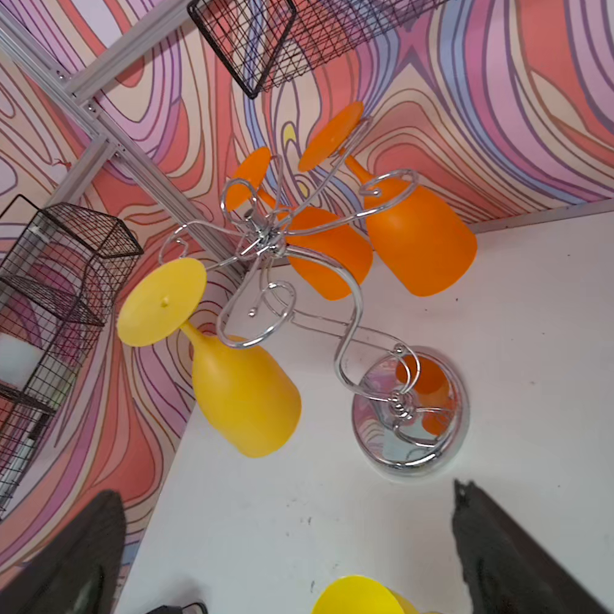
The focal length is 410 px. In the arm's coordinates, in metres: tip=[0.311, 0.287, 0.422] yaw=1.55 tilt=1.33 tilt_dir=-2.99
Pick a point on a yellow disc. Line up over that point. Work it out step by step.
Yellow disc: pixel (161, 304)
Spot straight below the gripper: below the picture
Gap right in the picture ≈ -0.142 m
Gap up in the picture ≈ 0.176 m
Picture right, in the arm's axes = (cos(yaw), sin(yaw)) = (cos(1.55), sin(1.55)) = (0.021, 1.000)
Picture up, in the arm's axes = (-sin(yaw), cos(yaw)) = (-1.000, 0.021)
Move = gap right × picture right + gap up × picture up = -0.142 × (0.021, 1.000) + 0.176 × (-1.000, 0.021) = (-0.179, -0.138) m
Goal = tip + move = (0.311, 0.287) + (-0.179, -0.138) = (0.132, 0.149) m
Length of the move = √((-0.179)² + (-0.138)²) = 0.226 m
Lined up to begin with (within 0.02 m)? 0.226 ≥ 0.02, so no
